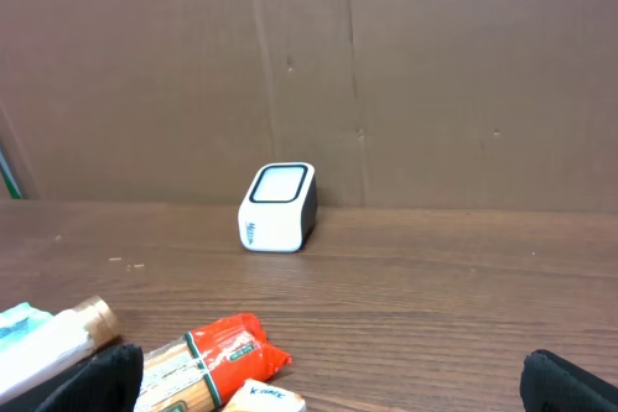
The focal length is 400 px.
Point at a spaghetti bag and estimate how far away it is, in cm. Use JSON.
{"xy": [200, 369], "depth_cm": 31.3}
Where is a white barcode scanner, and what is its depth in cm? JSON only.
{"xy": [279, 203], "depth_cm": 53.8}
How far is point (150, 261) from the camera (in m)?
0.56
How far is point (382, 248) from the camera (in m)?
0.53
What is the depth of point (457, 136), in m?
0.57
